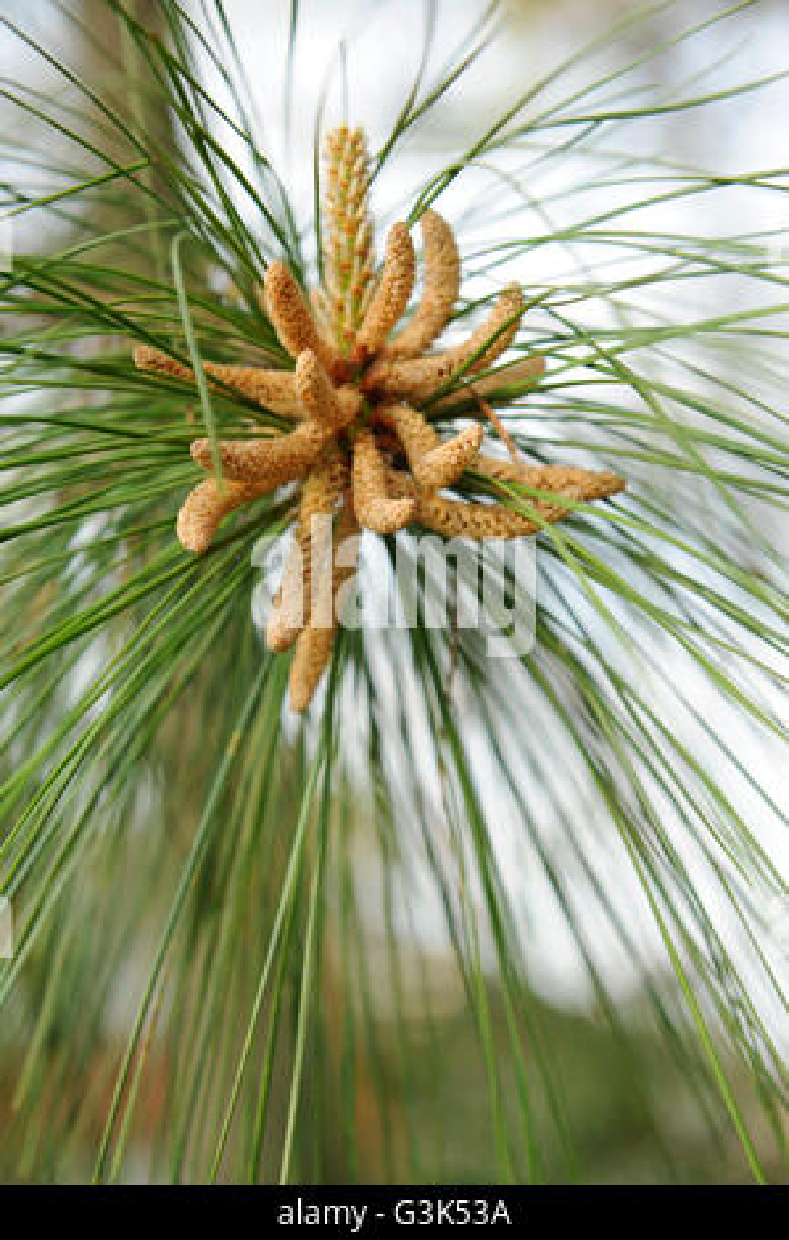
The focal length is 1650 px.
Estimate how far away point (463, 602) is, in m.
0.29
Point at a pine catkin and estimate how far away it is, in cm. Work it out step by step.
Position in the image: (347, 233)
Edge pixels: (344, 125), (347, 352)
Apparent span = sqrt((347 - 344)^2 + (352 - 125)^2) = 227 px
Physical span ≈ 3.6 cm
Depth = focal length * physical span / apparent span = 1650 * 3.6 / 227 = 26.2 cm
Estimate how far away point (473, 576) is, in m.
0.28
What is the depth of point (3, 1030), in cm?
34.8
